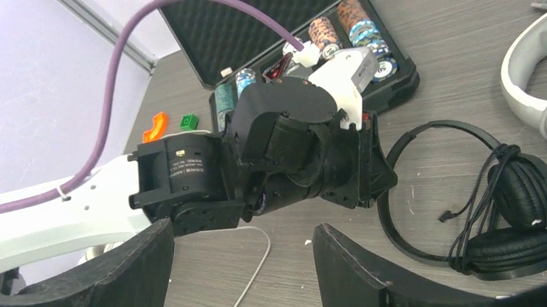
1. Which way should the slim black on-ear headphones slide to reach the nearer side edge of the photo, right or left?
right
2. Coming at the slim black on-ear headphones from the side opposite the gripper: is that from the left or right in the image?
right
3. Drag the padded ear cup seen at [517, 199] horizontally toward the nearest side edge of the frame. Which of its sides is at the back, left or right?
left
